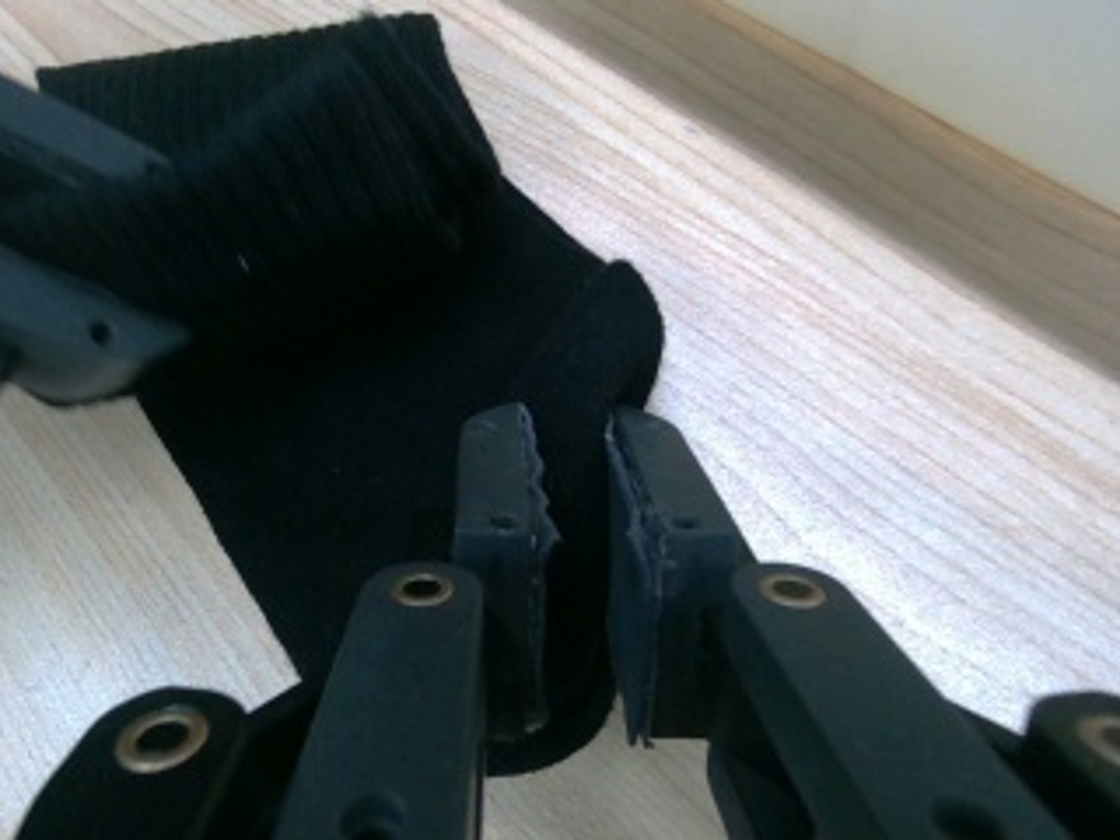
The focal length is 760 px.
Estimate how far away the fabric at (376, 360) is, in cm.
14.0
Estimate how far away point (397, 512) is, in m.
0.115
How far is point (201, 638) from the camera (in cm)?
13.9
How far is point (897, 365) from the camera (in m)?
0.127
